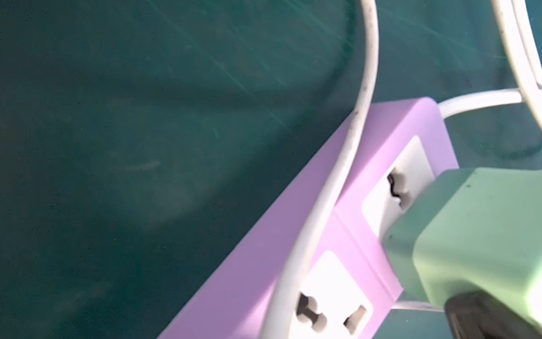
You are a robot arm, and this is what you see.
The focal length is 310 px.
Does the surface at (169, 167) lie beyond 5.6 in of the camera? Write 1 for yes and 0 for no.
0
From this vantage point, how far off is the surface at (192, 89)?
Maybe 3.9 in.
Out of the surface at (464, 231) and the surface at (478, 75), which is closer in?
Should be the surface at (464, 231).
